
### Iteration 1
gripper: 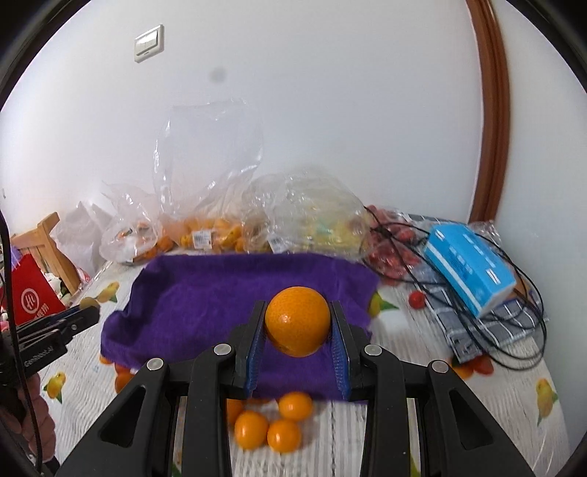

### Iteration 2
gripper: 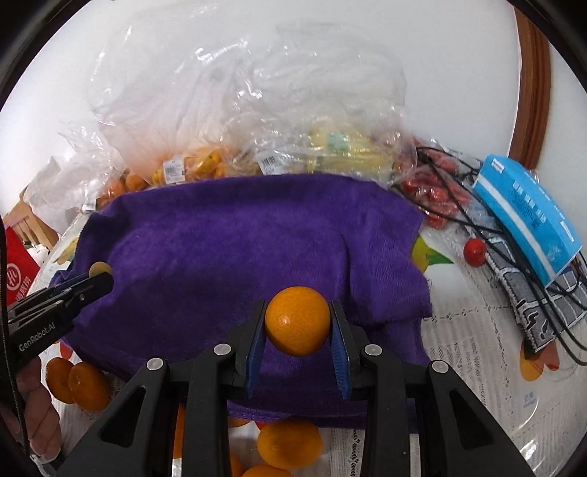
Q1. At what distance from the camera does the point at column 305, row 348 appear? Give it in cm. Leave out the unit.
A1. 9.6

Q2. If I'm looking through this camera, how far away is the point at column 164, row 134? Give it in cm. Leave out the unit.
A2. 23.6

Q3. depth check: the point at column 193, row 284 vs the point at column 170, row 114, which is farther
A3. point at column 170, row 114

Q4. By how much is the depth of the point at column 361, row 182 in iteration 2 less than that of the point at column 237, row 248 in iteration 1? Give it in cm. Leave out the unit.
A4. 21.1

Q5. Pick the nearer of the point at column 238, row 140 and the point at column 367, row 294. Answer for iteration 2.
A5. point at column 367, row 294

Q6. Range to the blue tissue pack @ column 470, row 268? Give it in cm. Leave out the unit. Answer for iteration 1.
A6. 24.7

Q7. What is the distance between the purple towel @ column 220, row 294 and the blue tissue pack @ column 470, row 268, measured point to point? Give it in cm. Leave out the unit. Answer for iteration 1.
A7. 37.5

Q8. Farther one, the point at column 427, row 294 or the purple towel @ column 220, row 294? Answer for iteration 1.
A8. purple towel @ column 220, row 294

